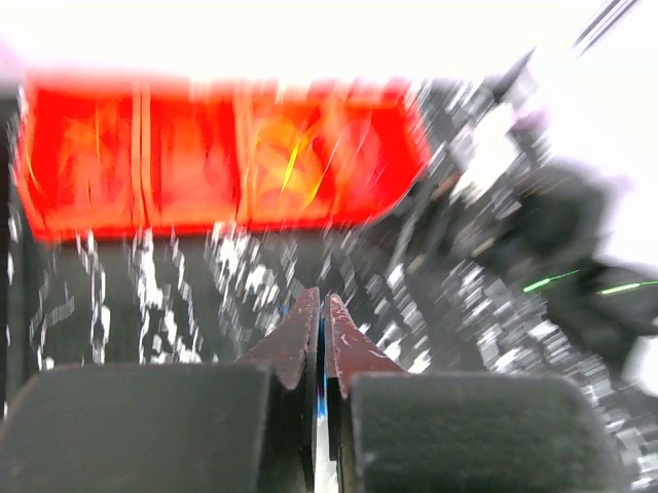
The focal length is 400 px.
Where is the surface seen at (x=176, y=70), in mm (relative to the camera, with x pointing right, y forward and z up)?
(-221, 569, 258)

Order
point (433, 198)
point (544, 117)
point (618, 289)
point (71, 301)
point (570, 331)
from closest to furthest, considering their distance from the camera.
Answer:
point (618, 289) → point (570, 331) → point (433, 198) → point (71, 301) → point (544, 117)

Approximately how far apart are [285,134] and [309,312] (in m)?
0.50

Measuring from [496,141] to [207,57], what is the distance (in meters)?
0.42

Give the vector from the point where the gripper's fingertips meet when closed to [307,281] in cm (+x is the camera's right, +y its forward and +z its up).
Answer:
(-2.7, 37.4, -2.2)

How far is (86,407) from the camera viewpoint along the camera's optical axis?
3.1cm

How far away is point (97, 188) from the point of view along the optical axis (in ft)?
1.63

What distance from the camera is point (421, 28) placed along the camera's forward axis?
60.2 cm

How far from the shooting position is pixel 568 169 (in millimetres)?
296

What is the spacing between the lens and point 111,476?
0.03 meters

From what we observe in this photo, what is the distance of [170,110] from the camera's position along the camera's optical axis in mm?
527

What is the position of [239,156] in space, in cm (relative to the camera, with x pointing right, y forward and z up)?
(-11.2, 48.9, 11.4)

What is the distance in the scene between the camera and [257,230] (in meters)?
0.53

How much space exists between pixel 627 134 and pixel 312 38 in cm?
53.6

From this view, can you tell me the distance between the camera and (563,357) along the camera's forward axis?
571mm

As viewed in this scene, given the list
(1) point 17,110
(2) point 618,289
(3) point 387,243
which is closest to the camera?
(2) point 618,289

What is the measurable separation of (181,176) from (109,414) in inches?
21.30

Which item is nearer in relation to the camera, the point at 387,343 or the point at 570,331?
the point at 387,343

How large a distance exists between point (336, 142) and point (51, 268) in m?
0.37

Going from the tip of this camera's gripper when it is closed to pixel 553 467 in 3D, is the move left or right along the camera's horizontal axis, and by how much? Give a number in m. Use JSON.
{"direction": "right", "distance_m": 0.019}

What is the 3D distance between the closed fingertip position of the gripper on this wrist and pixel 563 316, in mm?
262

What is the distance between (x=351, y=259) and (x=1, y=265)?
1.324 ft

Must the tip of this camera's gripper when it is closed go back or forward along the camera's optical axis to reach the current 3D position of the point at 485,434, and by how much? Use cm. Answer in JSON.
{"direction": "back", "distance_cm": 11.5}

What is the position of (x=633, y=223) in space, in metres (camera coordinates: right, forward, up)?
(0.504, 0.659, 0.045)

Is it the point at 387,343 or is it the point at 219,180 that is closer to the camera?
the point at 387,343

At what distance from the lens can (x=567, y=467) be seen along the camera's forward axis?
3.0 cm

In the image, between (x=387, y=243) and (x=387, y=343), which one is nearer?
(x=387, y=343)
